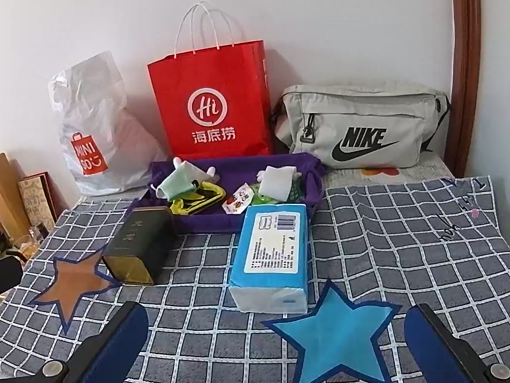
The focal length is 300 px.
Estimate the camera's range to the blue tissue pack. (in mm) No need to be exact. Spell it out. Answer: three hundred forty-seven millimetres
Estimate the camera's range to the purple tray. (in mm) No need to be exact. Spell it out. Answer: six hundred forty-seven millimetres
Estimate the camera's range to the grey checked bed cover. (in mm) No need to be exact. Spell it out. Answer: three hundred five millimetres
How wide should I open the fingers to get around the blue tissue pack in mm? No need to be exact. Spell it out. Answer: eighty-eight millimetres
